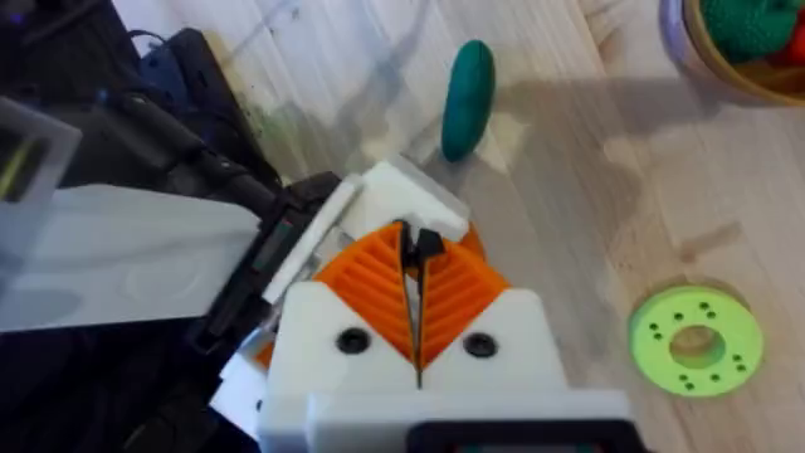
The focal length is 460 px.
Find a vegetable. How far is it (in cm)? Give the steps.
Position in the image: (469, 93)
Opposite edges: (459, 160), (479, 40)
Size in the image = √((479 − 459)² + (160 − 40)²) = 122 px
Actual size ≈ 8.9 cm
Depth = focal length × actual size ÷ size in the image = 460 × 8.9 ÷ 122 = 33.6 cm
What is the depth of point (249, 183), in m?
0.235
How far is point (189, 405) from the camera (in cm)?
143.6
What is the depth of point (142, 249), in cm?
17.8
